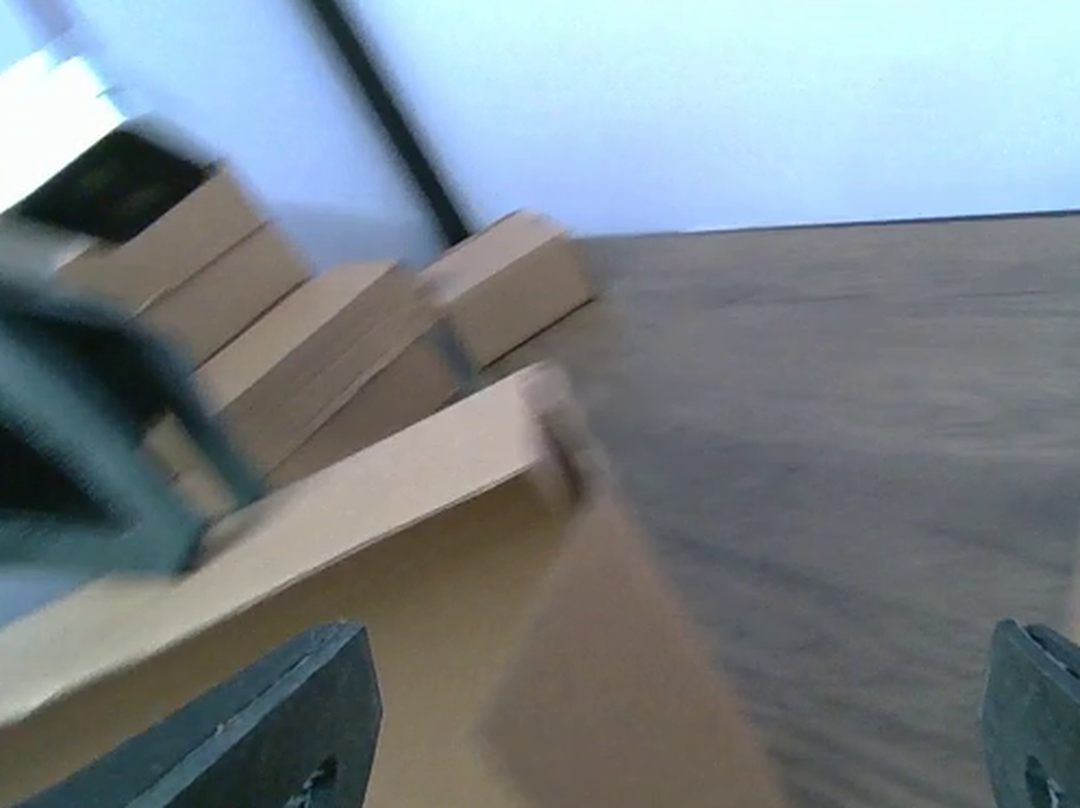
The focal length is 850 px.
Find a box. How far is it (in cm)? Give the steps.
Location: (511, 281)
Opposite edges: (449, 320), (571, 241)
Span in pixels = √((571 - 449)² + (320 - 241)²) = 145 px
Physical span ≈ 11.1 cm
Distance = focal length × physical span / span in pixels = 850 × 11.1 / 145 = 65.1 cm
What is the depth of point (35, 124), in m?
0.208
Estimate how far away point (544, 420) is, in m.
0.202
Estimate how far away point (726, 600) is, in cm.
38.2
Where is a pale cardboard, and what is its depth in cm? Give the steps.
Location: (261, 270)
Opposite edges: (205, 268), (249, 325)
Span in pixels = √((249 - 205)² + (325 - 268)²) = 72 px
Physical span ≈ 5.0 cm
Distance = focal length × physical span / span in pixels = 850 × 5.0 / 72 = 59.0 cm
